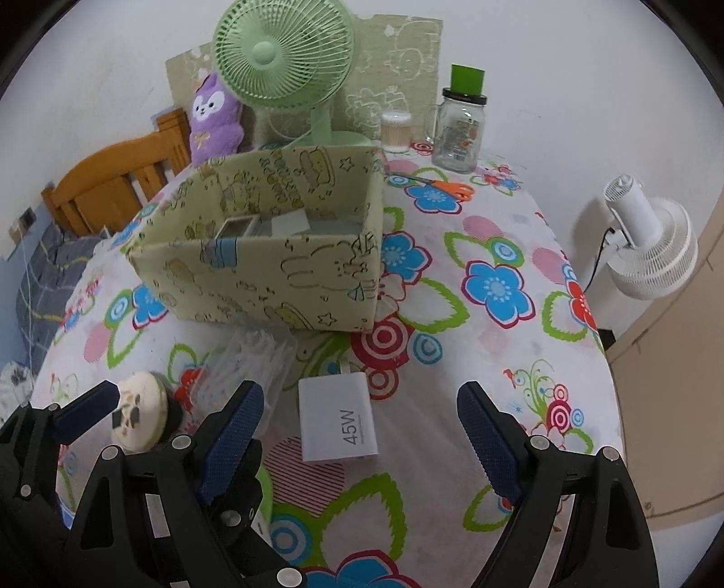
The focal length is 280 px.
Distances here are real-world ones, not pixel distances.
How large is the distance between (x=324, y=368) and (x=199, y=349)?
11.7cm

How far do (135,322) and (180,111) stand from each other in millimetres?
532

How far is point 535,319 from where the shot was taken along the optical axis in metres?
0.230

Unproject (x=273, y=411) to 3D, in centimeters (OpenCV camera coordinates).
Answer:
(-6.1, 7.2, 18.2)

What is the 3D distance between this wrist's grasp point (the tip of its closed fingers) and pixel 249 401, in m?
0.054

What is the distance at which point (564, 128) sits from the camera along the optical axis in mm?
385

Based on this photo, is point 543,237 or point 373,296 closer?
point 373,296

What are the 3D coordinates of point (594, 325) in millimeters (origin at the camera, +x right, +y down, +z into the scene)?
(254, 17, 223)

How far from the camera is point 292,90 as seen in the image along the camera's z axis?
27.1 cm

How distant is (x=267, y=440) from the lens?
0.175 m

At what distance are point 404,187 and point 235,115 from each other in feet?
1.224

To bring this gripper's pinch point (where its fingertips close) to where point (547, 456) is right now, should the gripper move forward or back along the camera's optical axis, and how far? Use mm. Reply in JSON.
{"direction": "back", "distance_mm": 70}

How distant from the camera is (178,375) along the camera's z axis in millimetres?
203

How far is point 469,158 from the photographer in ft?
1.235

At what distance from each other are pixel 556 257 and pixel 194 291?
39.2cm

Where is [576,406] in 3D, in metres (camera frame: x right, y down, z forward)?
(0.186, 0.083, 0.175)

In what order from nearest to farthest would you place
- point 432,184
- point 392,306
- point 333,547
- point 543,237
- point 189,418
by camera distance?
point 333,547
point 189,418
point 392,306
point 543,237
point 432,184

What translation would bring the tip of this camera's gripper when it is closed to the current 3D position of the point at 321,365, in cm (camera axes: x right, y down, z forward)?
(-3.1, 0.6, 8.2)

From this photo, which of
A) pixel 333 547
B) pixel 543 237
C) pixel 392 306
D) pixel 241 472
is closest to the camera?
pixel 241 472

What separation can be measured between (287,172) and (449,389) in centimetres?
25.5

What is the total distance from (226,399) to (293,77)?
1.186 ft

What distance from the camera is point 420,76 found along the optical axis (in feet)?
1.250

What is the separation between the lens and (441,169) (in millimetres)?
411

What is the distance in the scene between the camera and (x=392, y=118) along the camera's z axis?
40.0cm

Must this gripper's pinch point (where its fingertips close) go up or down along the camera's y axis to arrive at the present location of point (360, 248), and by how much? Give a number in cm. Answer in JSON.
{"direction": "up", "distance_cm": 7.0}

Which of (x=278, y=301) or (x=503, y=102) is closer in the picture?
(x=278, y=301)

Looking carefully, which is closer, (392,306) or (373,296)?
(373,296)
